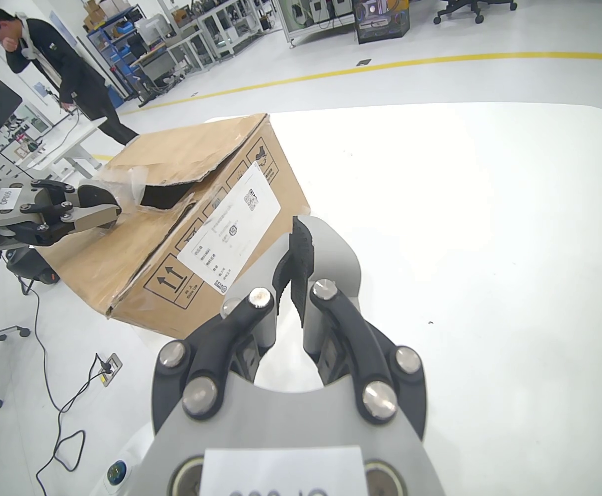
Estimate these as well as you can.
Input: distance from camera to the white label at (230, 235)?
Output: about 243 millimetres
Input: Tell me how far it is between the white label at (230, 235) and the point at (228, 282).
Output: about 51 millimetres
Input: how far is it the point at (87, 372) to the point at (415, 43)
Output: about 3251 millimetres
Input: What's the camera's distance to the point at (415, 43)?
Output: about 1890 millimetres
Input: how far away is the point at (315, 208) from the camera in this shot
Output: about 377 millimetres
